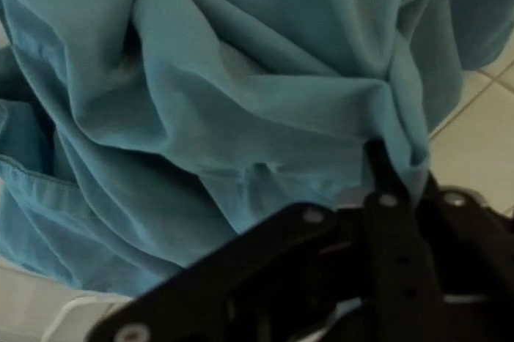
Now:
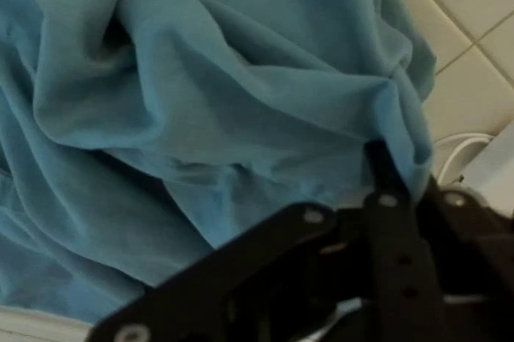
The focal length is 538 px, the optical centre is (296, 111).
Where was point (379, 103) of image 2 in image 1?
moved
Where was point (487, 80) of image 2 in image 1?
out of view
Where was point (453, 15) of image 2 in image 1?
out of view
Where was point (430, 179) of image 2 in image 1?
on the gripper
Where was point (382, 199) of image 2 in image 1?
on the gripper
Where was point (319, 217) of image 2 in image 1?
on the gripper
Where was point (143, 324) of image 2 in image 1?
on the gripper
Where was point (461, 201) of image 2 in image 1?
on the gripper
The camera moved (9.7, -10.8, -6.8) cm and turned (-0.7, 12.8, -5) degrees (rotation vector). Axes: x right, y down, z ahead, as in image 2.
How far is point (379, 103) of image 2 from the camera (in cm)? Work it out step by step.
Same point in image 1: it moved, so can't triangulate
Depth: about 15.9 cm
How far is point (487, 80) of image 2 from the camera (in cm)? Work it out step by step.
Same point in image 1: out of view, so can't triangulate
Depth: about 38.3 cm
